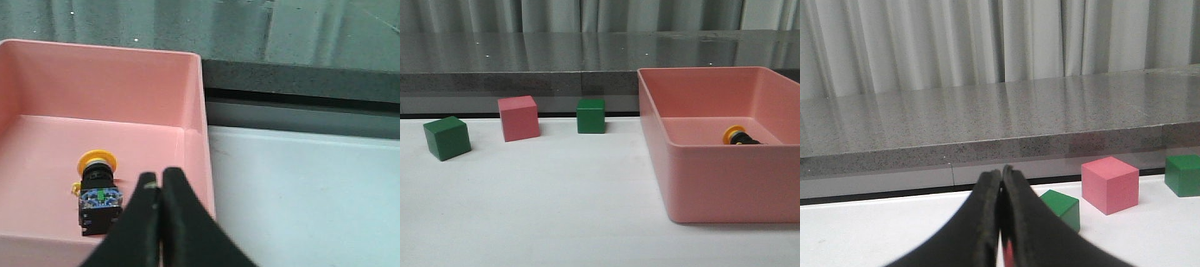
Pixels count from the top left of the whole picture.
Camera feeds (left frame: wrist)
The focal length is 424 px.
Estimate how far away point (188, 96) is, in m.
0.52
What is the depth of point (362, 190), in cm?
45.8
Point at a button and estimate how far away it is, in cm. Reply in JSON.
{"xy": [99, 193], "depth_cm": 37.2}
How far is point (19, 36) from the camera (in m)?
0.56
